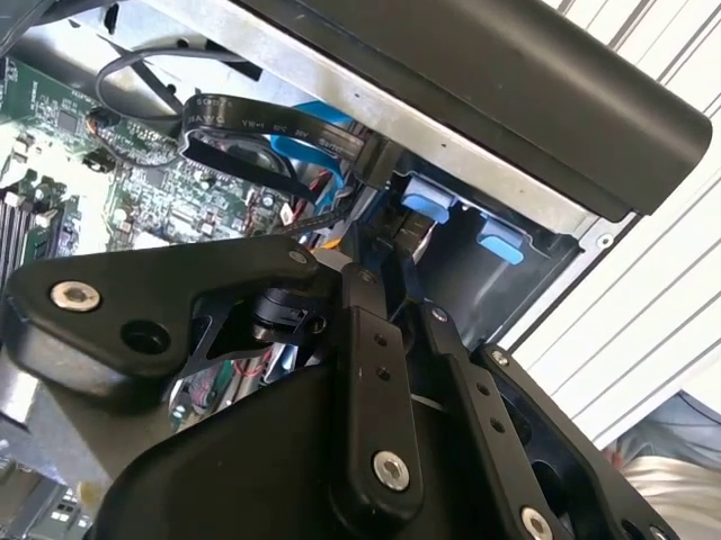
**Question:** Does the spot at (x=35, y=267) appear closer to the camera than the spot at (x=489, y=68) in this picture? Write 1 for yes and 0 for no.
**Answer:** 1

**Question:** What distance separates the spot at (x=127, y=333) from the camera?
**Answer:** 2.7 in

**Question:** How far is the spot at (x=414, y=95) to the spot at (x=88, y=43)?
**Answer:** 9.6 in

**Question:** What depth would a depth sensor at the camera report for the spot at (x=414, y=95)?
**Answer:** 4.7 in

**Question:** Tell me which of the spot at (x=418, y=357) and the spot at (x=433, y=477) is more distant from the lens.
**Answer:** the spot at (x=418, y=357)

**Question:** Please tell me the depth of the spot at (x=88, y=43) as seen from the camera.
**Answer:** 10.3 in

